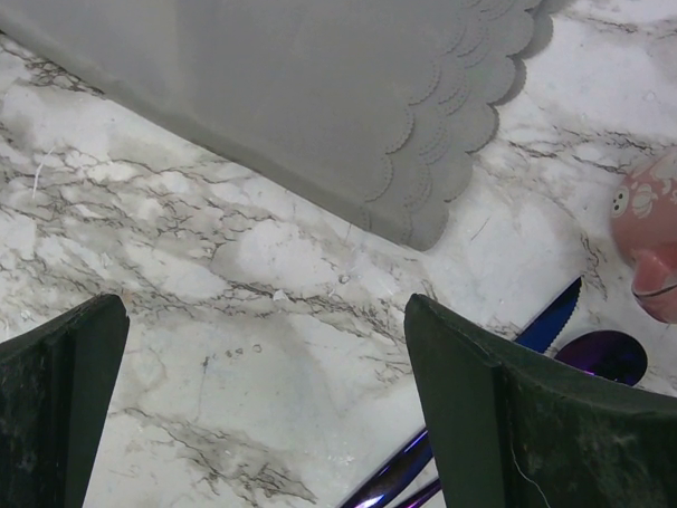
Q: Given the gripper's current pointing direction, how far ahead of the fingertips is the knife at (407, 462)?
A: 6 millimeters
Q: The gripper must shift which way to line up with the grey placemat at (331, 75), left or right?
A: right
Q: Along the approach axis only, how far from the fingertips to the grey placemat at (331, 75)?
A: 208 millimeters
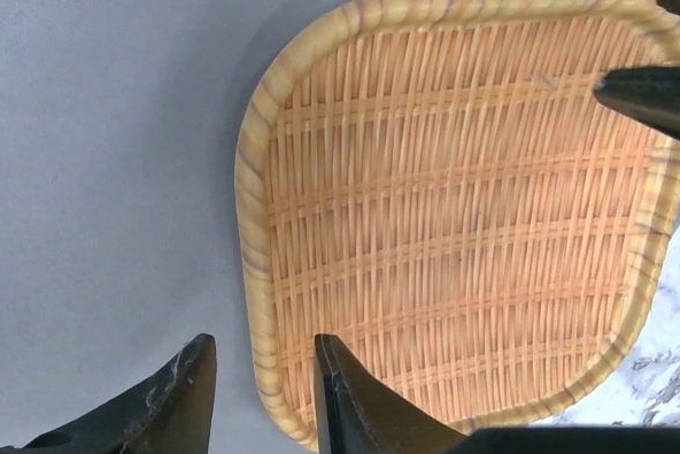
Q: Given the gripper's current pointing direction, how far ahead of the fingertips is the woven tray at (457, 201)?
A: 82 millimeters
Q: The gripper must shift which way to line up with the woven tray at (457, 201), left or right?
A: right
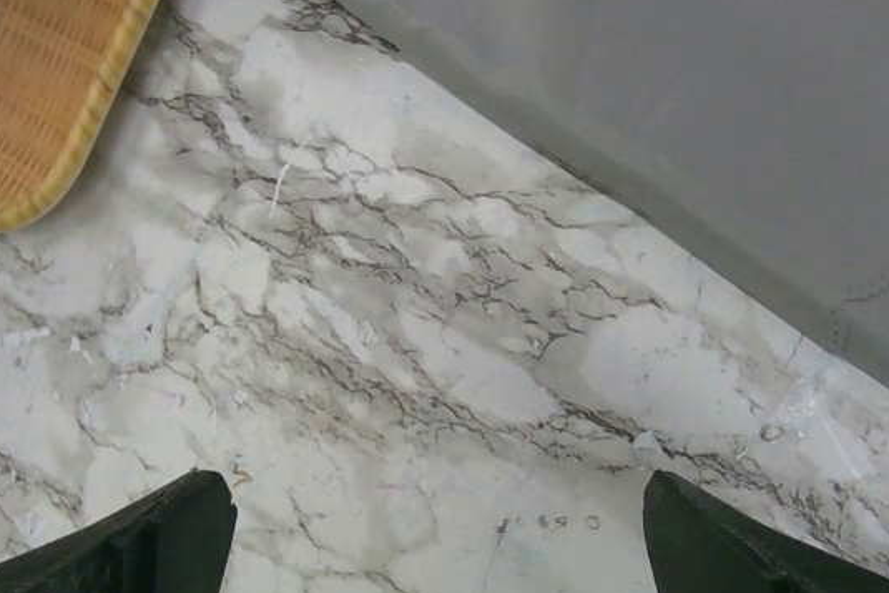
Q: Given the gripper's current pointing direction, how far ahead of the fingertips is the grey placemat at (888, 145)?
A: 133 millimeters
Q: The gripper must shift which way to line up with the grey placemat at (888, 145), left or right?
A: right
